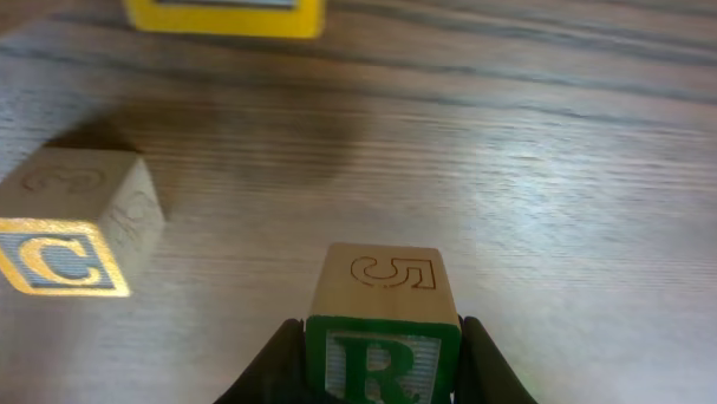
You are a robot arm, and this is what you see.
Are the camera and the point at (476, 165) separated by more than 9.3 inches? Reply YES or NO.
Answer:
NO.
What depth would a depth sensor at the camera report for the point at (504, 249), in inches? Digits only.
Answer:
5.9
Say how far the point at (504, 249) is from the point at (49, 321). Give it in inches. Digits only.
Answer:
7.7
